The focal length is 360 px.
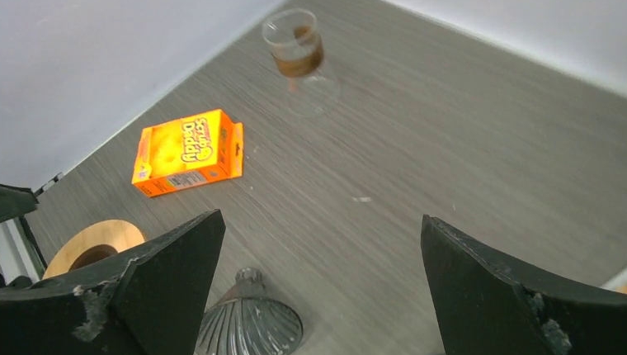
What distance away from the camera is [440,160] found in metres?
0.461

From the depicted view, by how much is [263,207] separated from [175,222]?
5.21 inches

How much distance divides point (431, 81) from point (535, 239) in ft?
0.888

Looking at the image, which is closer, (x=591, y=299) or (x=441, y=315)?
(x=591, y=299)

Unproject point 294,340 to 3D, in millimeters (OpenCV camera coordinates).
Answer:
(-19, 171, 371)

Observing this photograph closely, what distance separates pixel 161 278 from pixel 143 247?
13 millimetres

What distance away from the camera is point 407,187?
1.486ft

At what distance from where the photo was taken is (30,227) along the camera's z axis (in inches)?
22.86

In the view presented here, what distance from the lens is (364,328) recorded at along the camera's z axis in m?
0.380

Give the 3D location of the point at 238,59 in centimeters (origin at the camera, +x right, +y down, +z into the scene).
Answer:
(-13.9, -22.1, 67.3)

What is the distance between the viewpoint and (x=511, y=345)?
0.076 metres

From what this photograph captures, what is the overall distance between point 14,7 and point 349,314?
62.5cm

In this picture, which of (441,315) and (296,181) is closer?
(441,315)

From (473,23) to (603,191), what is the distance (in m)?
0.324

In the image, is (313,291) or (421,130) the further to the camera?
(421,130)

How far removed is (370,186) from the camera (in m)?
0.466

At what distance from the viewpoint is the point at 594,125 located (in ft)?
1.420

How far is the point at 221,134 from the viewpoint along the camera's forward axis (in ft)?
1.745

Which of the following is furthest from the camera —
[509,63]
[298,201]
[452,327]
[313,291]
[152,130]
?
[152,130]

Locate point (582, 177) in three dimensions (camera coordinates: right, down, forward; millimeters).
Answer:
(317, 1, 404)

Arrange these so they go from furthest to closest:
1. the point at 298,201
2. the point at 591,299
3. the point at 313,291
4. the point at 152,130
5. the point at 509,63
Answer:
the point at 152,130 → the point at 509,63 → the point at 298,201 → the point at 313,291 → the point at 591,299

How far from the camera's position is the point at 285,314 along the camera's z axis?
0.348m

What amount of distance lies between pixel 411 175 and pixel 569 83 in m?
0.258
